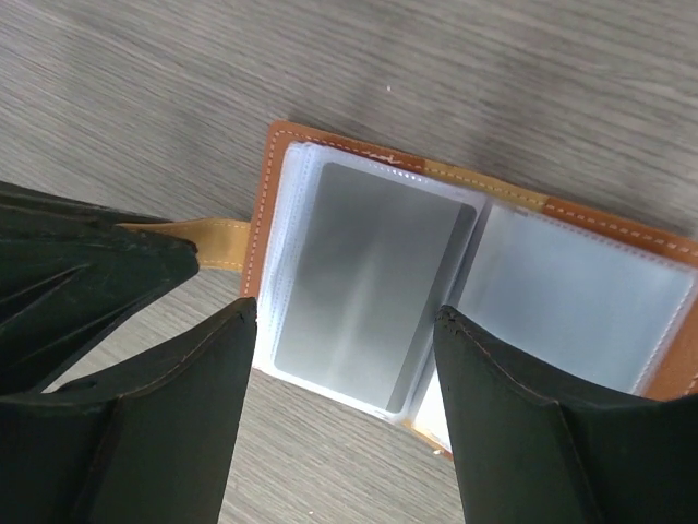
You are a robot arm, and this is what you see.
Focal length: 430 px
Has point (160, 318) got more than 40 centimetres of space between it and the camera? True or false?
False
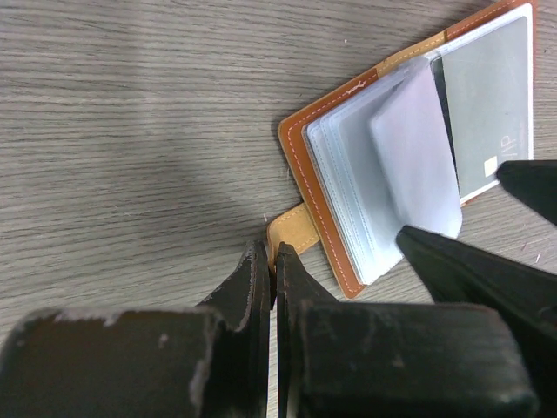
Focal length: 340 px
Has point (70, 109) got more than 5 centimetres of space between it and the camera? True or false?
True
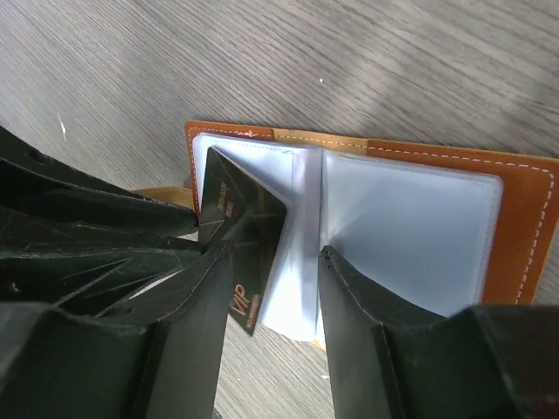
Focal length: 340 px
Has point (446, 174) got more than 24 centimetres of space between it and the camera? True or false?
False
